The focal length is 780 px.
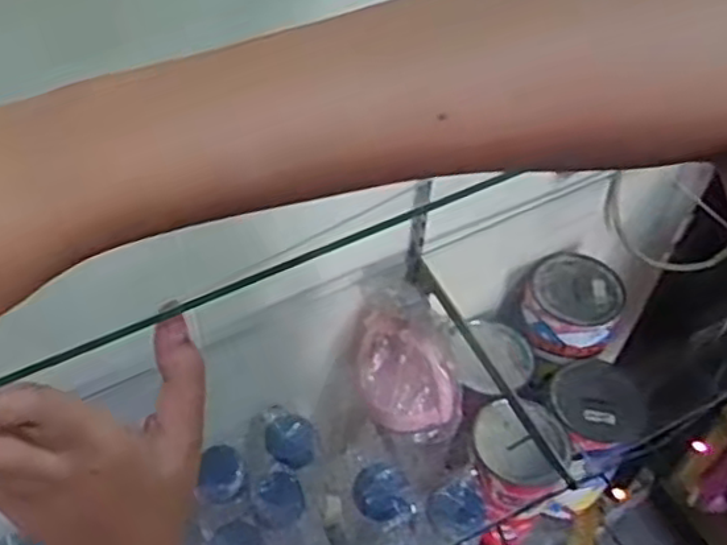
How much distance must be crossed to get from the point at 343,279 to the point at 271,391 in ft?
0.58

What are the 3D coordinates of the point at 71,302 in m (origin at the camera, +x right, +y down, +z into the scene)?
(-0.230, 0.024, 0.595)

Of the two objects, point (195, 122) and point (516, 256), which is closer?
point (195, 122)

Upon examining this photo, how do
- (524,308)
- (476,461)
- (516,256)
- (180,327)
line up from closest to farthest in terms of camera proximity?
(180,327) → (476,461) → (524,308) → (516,256)

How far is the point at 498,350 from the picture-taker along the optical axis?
0.95 meters

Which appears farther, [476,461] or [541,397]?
[541,397]

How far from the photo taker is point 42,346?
1.932ft

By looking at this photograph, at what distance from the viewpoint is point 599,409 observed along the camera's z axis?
2.916 feet

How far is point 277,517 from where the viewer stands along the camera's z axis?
2.659 feet

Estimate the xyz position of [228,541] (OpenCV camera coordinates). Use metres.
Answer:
(-0.134, 0.266, 0.764)

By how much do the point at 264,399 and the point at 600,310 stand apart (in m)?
0.39

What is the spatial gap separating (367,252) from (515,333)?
0.24 m

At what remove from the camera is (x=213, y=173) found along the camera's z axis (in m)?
0.20

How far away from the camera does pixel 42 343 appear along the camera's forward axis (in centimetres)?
58.9

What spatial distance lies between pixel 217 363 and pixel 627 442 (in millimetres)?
449

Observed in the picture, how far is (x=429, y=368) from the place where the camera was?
2.608ft

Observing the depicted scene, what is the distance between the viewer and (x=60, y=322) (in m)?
0.59

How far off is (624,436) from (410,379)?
25.2cm

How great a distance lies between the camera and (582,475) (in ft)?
2.90

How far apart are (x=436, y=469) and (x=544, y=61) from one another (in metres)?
0.75

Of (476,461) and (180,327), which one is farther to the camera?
(476,461)

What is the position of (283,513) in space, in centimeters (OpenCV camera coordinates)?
(-8.6, 25.2, 81.5)

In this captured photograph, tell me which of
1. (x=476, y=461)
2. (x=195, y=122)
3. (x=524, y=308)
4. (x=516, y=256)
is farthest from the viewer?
(x=516, y=256)
